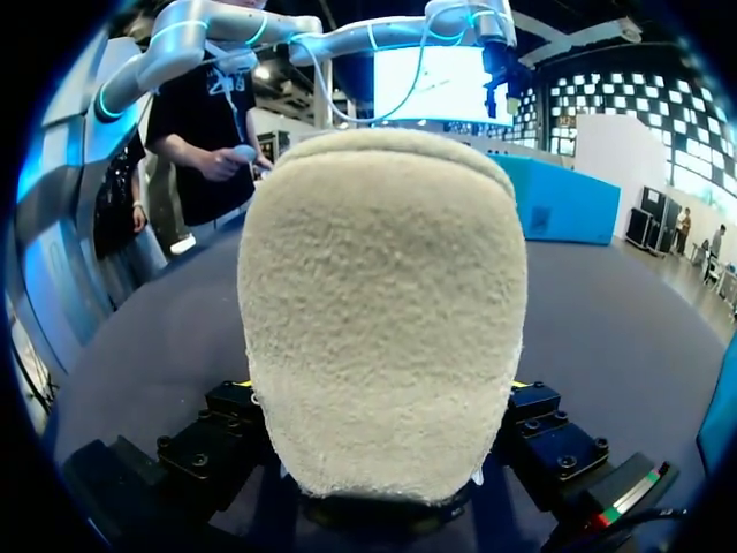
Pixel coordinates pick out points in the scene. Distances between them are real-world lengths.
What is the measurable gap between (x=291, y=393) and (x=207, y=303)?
23.9 centimetres

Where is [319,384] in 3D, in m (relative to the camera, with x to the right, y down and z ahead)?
(-0.013, 0.021, 0.045)

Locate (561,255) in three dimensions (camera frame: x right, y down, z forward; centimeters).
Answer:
(28.6, -4.5, 31.6)

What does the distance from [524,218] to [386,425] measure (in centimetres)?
41.1

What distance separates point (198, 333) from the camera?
17.1 cm

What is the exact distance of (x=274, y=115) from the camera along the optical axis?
394.1cm

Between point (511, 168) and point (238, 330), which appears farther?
point (511, 168)

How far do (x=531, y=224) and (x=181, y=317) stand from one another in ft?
1.69

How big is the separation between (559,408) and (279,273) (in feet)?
0.55

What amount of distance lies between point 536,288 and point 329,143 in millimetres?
263

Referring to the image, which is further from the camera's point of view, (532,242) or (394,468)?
(532,242)

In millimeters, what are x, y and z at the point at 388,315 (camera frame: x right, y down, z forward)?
(1, 6, 43)

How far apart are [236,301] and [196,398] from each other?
12.2 centimetres

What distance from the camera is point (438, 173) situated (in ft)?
0.14

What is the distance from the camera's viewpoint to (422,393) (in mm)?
45

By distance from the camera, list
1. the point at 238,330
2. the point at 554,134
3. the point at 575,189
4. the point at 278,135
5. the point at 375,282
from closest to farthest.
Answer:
1. the point at 375,282
2. the point at 238,330
3. the point at 575,189
4. the point at 278,135
5. the point at 554,134

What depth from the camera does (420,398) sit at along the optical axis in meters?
0.04

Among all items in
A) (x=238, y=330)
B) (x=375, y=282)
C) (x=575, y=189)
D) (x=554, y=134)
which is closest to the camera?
(x=375, y=282)

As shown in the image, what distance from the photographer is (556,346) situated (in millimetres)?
157

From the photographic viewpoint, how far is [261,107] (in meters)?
3.69

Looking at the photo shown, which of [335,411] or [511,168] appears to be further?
[511,168]

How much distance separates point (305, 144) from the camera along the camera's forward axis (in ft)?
0.14

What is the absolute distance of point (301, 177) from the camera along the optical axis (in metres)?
0.04
